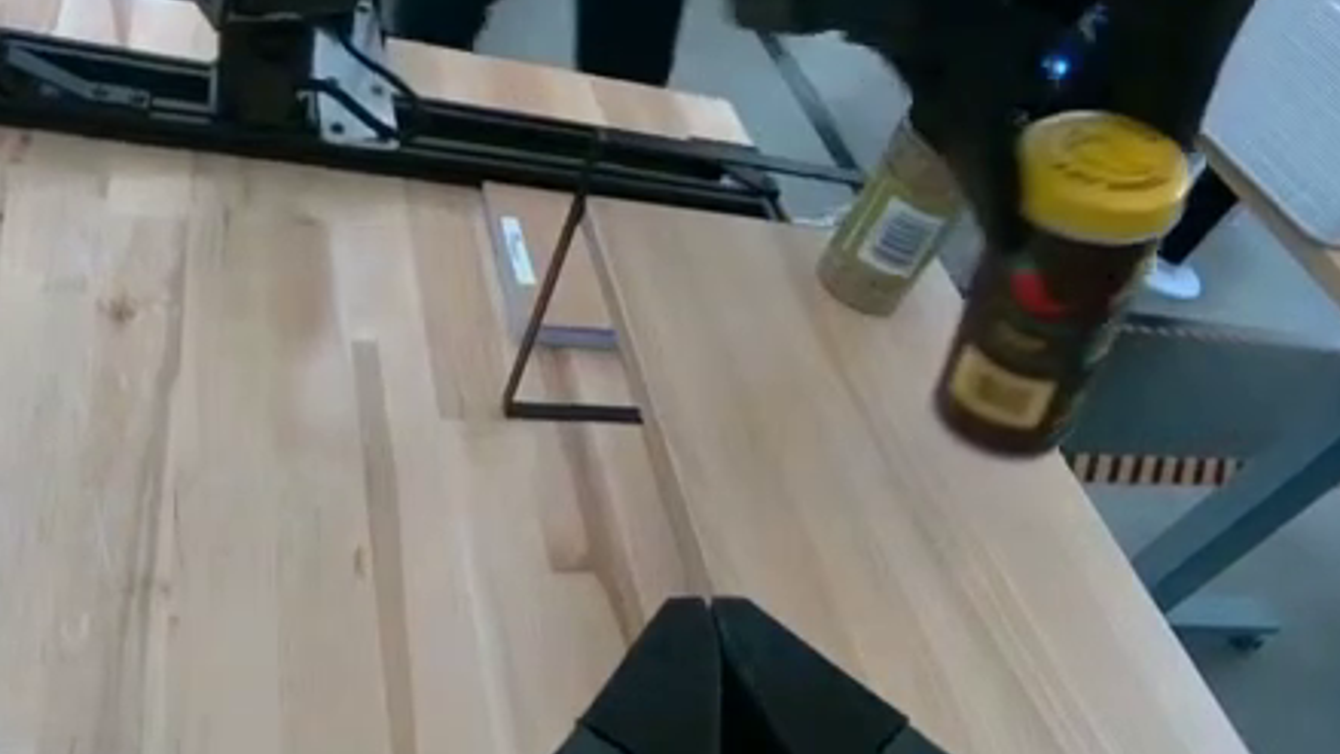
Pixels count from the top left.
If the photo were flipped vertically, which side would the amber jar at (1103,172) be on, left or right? Right
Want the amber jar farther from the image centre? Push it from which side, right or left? Left
